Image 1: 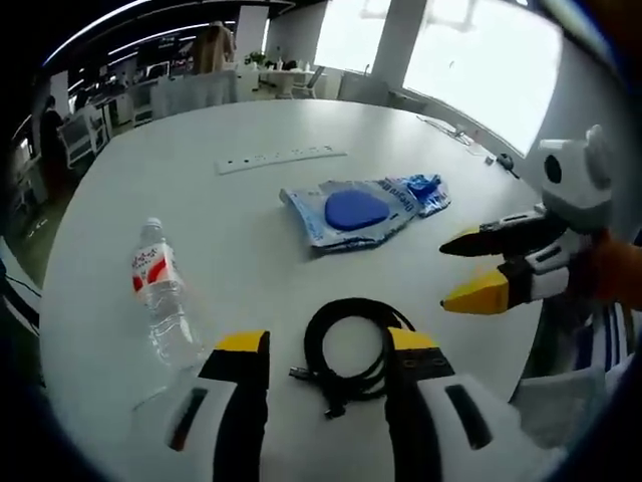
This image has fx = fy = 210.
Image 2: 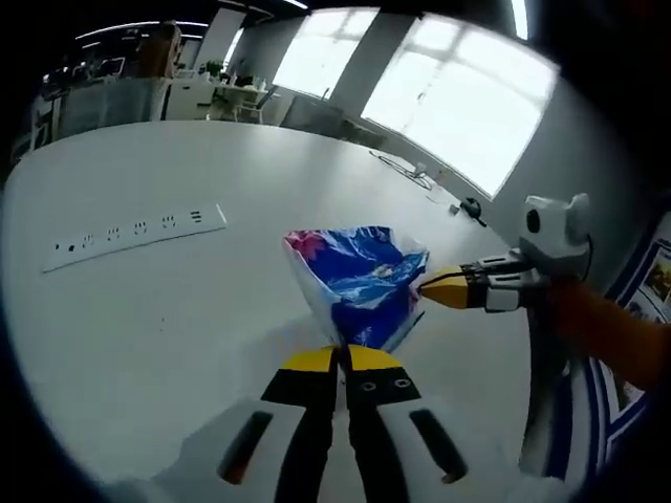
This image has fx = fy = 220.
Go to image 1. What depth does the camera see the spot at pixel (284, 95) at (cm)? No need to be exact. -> 270 centimeters
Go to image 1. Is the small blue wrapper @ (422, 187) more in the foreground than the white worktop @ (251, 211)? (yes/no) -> no
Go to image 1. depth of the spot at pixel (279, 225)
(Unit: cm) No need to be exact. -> 28 centimeters
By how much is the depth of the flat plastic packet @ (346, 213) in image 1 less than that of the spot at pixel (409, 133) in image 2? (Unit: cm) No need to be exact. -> 174 centimeters
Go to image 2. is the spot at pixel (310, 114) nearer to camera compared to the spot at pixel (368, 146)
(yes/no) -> yes
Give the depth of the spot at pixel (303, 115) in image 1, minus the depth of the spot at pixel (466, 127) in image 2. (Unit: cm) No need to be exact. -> -100 centimeters
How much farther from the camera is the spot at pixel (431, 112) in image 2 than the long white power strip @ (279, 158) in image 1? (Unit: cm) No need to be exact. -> 142 centimeters
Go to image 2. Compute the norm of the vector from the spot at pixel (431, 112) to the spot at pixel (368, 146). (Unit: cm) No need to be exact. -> 79 centimeters
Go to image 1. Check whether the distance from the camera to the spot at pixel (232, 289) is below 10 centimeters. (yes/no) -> no
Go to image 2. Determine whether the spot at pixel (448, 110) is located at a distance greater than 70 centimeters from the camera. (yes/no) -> yes
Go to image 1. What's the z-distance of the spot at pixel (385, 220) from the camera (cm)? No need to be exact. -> 32 centimeters
